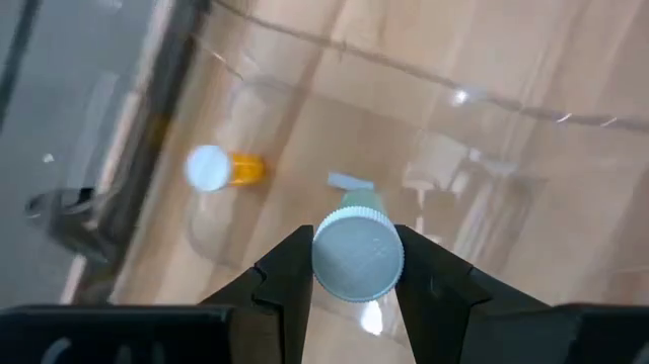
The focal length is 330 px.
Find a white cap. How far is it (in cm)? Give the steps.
Location: (354, 265)
Edges: (358, 206), (358, 301)
Size in pixels = 301 - 206 = 95 px
True size ~ 2.6 cm
Distance = focal length * true size / size in pixels = 330 * 2.6 / 95 = 9.0 cm
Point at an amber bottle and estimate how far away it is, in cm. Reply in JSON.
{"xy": [224, 166], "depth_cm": 18.0}
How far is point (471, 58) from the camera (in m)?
0.222
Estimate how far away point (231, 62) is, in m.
0.251
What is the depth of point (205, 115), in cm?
25.6
